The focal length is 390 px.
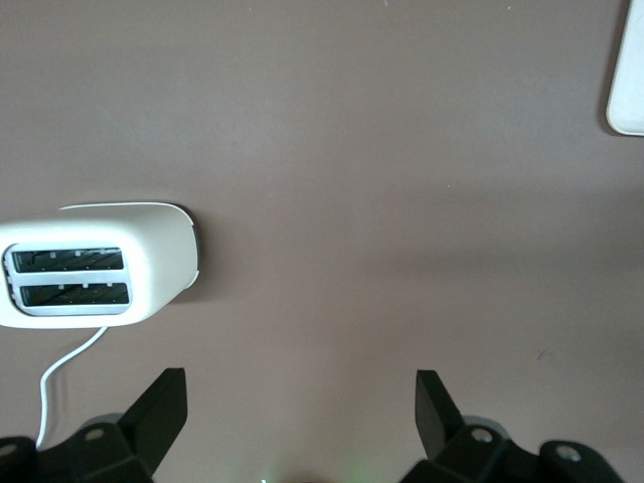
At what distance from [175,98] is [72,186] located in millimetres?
209

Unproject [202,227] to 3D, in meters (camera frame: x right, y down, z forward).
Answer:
(-0.186, -0.027, 0.592)

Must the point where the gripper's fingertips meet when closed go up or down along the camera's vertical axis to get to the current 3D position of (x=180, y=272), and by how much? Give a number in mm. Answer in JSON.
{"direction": "up", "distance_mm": 27}

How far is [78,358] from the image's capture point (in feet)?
2.123

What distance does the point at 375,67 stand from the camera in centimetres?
53.5

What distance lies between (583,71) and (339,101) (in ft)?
1.100

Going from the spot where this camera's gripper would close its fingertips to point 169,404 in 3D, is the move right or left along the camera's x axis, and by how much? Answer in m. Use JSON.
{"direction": "left", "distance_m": 0.045}

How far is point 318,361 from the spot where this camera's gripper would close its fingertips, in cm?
48.8

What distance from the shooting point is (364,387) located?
64.4 cm

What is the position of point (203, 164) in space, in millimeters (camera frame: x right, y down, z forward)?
(-178, -119, 570)

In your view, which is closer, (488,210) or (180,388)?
(180,388)

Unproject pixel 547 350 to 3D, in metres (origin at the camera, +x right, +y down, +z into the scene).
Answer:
(0.358, 0.168, 0.621)

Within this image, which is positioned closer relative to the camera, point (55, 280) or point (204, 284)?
point (55, 280)

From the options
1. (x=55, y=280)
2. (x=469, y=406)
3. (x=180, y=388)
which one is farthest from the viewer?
(x=469, y=406)

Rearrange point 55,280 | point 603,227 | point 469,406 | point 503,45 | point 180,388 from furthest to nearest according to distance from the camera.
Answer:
1. point 469,406
2. point 603,227
3. point 503,45
4. point 55,280
5. point 180,388

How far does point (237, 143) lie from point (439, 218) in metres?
0.315

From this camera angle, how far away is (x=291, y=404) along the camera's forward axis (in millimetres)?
655

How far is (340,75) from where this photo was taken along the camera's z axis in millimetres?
539

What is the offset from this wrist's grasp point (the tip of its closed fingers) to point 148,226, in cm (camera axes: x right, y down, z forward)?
(-20.3, -8.5, 30.5)

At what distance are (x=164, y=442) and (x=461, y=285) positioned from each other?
539mm

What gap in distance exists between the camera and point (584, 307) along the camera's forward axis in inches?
23.76

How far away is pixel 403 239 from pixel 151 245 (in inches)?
13.65

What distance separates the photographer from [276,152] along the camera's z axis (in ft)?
1.850

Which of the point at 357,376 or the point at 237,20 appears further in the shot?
the point at 357,376

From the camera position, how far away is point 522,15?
51.6 cm

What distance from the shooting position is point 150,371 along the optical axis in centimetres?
64.9

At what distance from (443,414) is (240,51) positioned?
1.793 feet
